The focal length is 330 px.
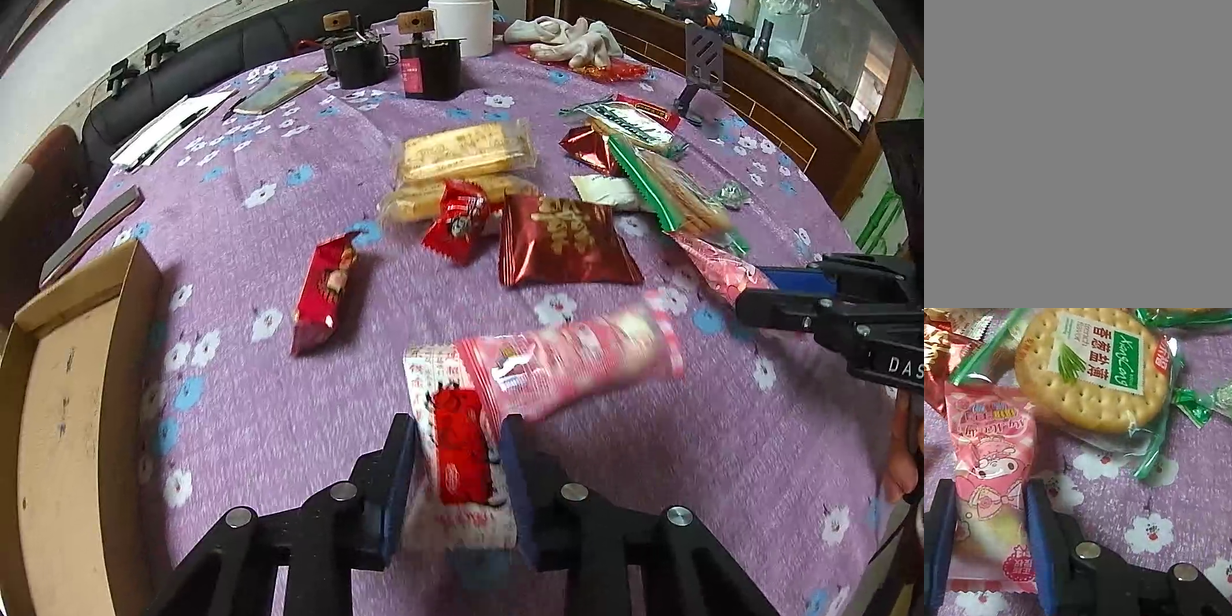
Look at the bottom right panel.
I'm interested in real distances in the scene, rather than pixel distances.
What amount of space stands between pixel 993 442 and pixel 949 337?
86mm

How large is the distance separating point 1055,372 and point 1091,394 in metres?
0.02

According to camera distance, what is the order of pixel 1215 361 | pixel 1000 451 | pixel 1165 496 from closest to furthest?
pixel 1000 451 < pixel 1165 496 < pixel 1215 361

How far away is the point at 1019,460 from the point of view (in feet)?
0.40

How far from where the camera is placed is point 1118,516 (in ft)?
0.46

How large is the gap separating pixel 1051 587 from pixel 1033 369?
10.0cm

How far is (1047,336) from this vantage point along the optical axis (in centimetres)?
14.6

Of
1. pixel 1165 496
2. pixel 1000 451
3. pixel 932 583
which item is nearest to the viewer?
pixel 932 583

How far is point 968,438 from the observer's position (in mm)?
124

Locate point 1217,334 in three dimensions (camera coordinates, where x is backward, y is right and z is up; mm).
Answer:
(-184, 94, 74)

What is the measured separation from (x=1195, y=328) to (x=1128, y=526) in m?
0.13

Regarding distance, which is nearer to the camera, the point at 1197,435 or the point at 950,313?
the point at 1197,435

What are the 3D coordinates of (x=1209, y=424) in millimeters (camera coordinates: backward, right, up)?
(-158, 69, 16)

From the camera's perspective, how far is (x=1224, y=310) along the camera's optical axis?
0.18m

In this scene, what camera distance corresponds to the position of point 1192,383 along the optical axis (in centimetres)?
17.0

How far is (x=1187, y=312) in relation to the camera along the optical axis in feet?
0.57

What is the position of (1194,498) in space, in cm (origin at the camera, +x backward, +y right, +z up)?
(-14.3, 5.4, -1.8)

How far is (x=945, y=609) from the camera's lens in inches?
4.83

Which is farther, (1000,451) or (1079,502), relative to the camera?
(1079,502)

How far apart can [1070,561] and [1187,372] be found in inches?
5.22

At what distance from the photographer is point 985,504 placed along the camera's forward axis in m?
0.11

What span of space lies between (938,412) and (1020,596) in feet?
0.35

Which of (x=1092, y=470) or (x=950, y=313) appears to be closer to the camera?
(x=1092, y=470)
